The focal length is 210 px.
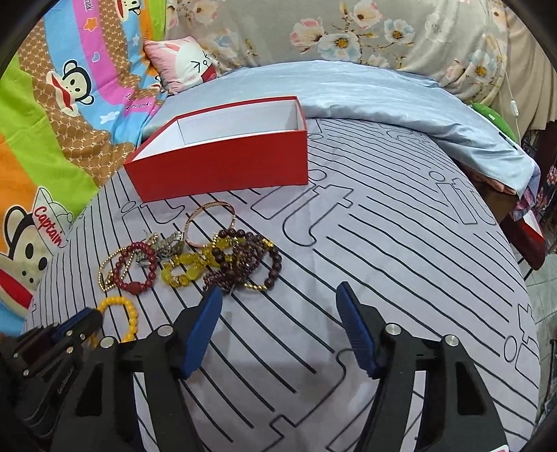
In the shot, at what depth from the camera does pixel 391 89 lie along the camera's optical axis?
0.535 metres

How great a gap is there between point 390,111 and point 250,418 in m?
0.520

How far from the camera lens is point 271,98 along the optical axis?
1.047 feet

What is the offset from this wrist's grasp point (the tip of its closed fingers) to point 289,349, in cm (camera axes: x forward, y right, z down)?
(0.1, 0.6, 4.1)

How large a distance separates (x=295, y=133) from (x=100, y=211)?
0.325 meters

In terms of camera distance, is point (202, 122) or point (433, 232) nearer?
point (433, 232)

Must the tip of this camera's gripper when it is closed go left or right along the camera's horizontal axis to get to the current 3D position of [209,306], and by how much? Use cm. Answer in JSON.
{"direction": "left", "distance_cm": 3.5}

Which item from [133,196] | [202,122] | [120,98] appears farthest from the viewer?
[120,98]

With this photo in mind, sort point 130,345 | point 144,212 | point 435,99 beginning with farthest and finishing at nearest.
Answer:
1. point 435,99
2. point 144,212
3. point 130,345

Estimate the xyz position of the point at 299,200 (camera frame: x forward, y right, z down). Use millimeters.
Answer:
(228, 22, -36)

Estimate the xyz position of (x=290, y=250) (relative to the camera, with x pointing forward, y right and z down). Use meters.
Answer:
(0.186, 0.010, 0.014)

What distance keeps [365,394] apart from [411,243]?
137 mm

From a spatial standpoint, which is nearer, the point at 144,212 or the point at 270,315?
the point at 270,315

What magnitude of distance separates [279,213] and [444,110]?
25.35 inches

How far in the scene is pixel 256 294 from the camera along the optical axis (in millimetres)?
162

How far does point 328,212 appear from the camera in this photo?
8.31 inches

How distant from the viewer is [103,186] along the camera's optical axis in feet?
1.052

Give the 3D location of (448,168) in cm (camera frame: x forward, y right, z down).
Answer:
(25.8, 27.3, -10.7)

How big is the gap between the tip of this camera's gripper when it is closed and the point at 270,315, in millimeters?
31

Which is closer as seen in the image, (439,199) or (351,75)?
(439,199)

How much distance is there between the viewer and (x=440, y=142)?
1.181ft

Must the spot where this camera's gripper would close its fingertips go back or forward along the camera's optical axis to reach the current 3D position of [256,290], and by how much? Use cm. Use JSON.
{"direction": "forward", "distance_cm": 3.5}

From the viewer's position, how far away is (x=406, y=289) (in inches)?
5.78

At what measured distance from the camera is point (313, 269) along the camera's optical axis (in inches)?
6.73

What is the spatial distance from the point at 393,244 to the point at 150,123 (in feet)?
1.977

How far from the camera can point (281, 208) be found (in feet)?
0.726

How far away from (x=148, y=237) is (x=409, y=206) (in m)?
0.294
